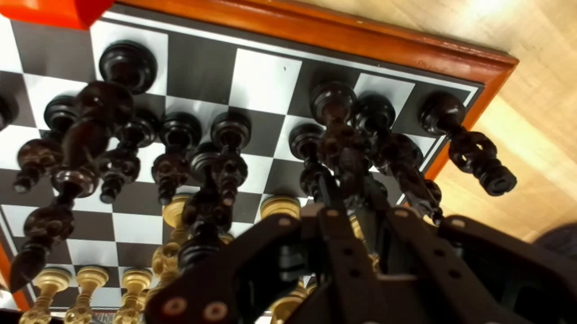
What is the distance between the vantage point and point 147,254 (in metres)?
0.311

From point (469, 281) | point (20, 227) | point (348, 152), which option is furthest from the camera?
point (20, 227)

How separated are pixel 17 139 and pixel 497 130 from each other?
361 mm

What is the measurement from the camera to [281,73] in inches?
8.11

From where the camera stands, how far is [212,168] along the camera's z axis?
19.4 cm

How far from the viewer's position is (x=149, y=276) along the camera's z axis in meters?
0.327

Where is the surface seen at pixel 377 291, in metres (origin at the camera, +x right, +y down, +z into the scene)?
(0.021, 0.031, 0.078)

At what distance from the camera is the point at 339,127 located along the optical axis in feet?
0.595

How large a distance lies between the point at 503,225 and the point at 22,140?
45.3cm

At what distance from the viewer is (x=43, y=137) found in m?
0.219

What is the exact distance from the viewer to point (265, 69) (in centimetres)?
20.3

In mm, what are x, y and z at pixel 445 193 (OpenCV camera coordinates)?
(154, 31, 325)

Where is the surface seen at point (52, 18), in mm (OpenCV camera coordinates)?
(-90, -55, 126)

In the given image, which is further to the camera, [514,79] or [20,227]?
[20,227]

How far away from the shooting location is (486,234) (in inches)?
4.44

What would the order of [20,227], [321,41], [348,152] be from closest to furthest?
[348,152], [321,41], [20,227]

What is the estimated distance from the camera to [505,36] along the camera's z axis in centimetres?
22.6

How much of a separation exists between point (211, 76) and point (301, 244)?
0.129 m

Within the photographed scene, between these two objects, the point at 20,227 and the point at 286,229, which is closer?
the point at 286,229

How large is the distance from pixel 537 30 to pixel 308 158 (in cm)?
17.9

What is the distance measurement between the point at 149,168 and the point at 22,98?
0.086 metres

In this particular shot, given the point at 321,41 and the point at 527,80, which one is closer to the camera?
the point at 321,41

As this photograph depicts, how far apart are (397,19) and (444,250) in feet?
0.540
